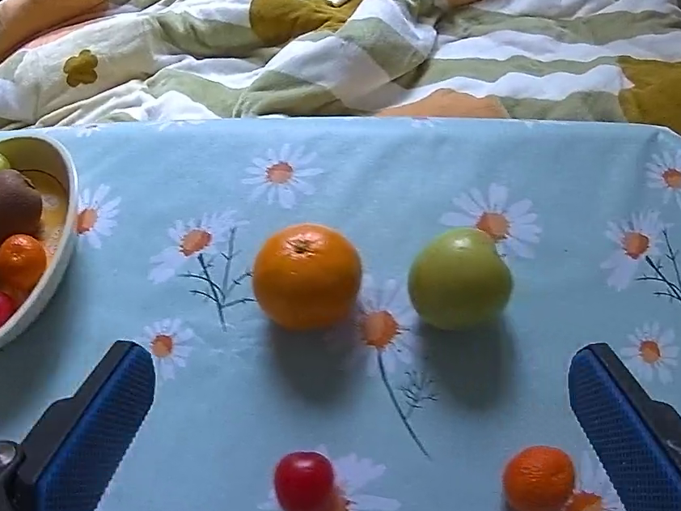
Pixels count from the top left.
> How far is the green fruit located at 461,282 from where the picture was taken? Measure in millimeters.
238mm
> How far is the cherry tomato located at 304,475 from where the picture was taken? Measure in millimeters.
207mm
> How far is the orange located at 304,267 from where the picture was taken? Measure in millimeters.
246mm
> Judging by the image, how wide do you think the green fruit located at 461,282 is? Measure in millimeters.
50mm
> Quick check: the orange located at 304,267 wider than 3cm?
yes
